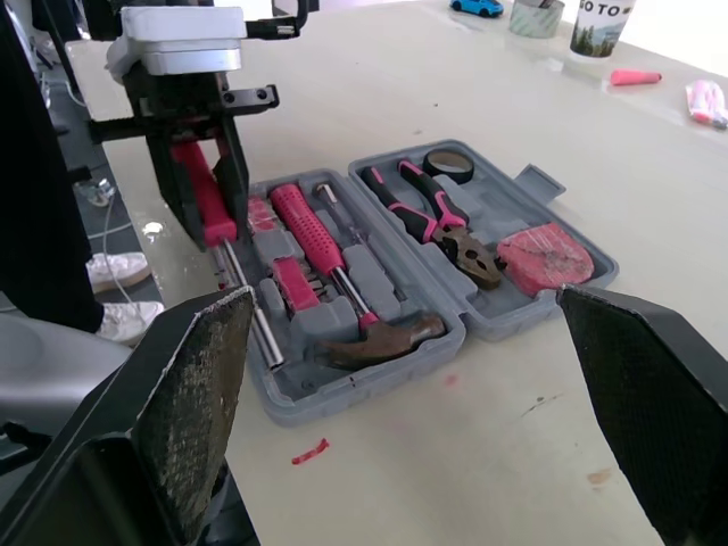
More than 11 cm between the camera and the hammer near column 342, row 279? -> Yes
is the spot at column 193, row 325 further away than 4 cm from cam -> Yes
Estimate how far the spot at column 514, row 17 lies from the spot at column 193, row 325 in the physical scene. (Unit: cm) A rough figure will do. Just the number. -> 79
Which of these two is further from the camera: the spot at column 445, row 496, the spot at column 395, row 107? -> spot at column 395, row 107
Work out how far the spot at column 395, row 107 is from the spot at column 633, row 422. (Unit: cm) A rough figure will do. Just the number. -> 46
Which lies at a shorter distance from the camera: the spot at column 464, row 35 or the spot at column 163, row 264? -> spot at column 163, row 264
